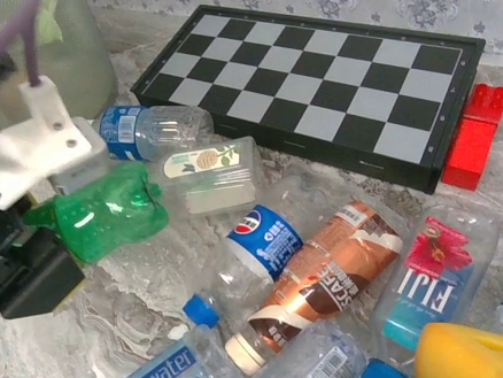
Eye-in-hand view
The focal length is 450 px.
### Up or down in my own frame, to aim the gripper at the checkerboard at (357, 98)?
Down

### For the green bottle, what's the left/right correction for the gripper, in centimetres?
Left: 5.3 cm

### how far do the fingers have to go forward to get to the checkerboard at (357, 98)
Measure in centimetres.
38.4 cm

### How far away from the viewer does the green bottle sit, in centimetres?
32.1 cm

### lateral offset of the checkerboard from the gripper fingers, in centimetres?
Right: 17.1 cm

